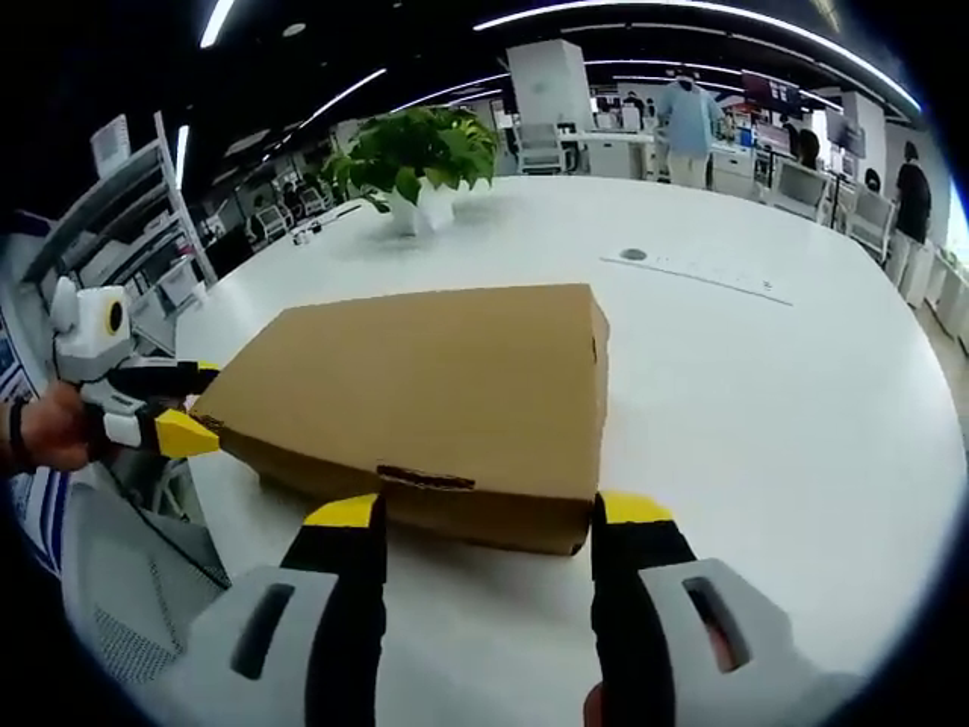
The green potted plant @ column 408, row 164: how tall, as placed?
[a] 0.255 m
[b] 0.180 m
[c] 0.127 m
a
